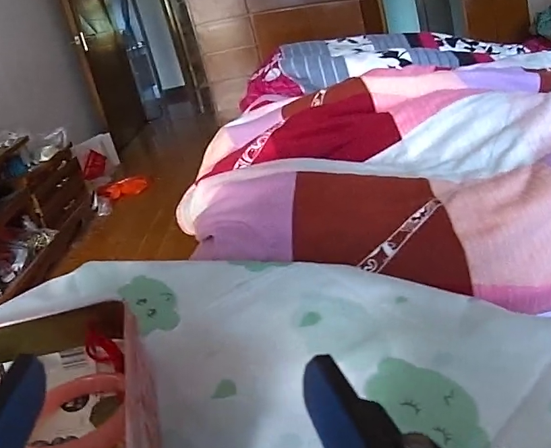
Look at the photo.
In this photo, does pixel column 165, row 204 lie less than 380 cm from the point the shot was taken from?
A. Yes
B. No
A. Yes
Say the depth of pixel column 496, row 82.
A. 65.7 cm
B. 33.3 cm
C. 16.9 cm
A. 65.7 cm
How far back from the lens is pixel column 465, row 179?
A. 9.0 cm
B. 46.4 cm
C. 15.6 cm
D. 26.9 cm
B. 46.4 cm
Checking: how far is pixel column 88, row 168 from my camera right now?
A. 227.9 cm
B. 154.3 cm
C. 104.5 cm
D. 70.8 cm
A. 227.9 cm
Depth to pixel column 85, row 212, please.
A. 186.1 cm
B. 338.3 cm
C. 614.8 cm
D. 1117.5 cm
A. 186.1 cm
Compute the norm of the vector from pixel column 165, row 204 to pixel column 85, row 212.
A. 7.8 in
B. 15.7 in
B. 15.7 in
